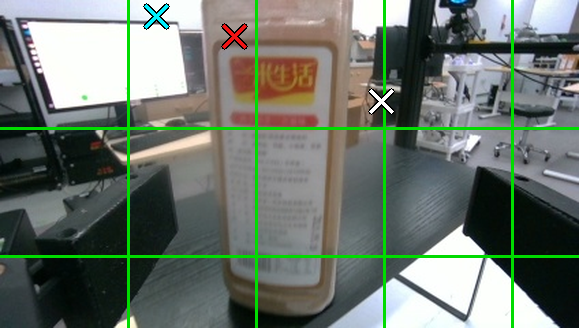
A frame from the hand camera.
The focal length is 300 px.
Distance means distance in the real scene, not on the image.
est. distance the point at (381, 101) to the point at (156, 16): 1.95 m
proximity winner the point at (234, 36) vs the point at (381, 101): the point at (234, 36)
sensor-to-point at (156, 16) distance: 2.39 m
